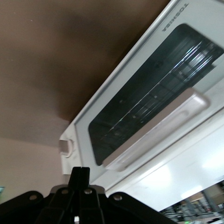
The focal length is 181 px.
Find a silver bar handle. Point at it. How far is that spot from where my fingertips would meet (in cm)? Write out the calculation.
Where the fingertips would meet: pixel (83, 174), depth ~ 15.5 cm
Silver bar handle: pixel (158, 128), depth ~ 17.9 cm
Ahead = object depth - fingertip depth = 17.9 - 15.5 = 2.4 cm
Right of the fingertips ~ 7.3 cm
Down from the fingertips ~ -3.8 cm
Total distance = sqrt(ahead**2 + right**2 + down**2) = sqrt(2.4**2 + 7.3**2 + (-3.8)**2) = 8.6 cm
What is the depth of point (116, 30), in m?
0.294
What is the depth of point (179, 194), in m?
0.317
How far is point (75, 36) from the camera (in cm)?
28.4
